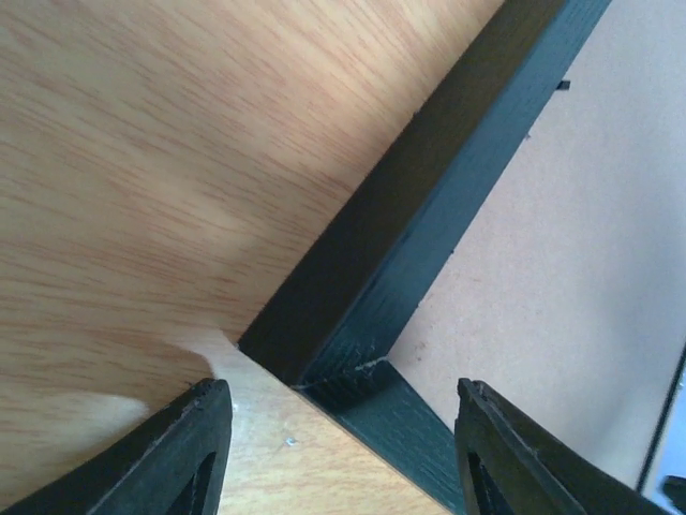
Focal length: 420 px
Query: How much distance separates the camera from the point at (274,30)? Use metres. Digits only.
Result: 0.090
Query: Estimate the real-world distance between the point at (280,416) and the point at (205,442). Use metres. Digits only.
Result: 0.031
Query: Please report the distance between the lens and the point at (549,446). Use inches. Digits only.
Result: 2.5
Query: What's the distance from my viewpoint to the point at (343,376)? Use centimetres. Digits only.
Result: 9.0
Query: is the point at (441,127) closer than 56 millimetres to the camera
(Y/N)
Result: N
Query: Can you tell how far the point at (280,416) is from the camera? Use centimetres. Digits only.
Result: 11.1
